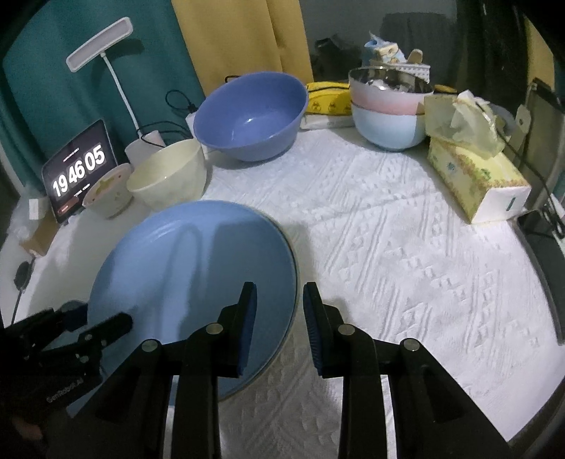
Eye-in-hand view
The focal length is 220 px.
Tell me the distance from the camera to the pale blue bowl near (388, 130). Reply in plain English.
About 22.3cm from the camera.
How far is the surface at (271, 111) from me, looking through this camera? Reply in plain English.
Depth: 31.1cm.
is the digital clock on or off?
It's on, with white digits lit up.
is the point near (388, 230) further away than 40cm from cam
no
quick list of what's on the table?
bowls, digital clock, lamp, tissue box, black cables
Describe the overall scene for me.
A black gripper is reaching over a white table, with a big blue round item right in front of it. Behind that are several bowls, a lamp and a digital clock, with a tissue box off to the right. Teal and yellow curtains hang at the back.
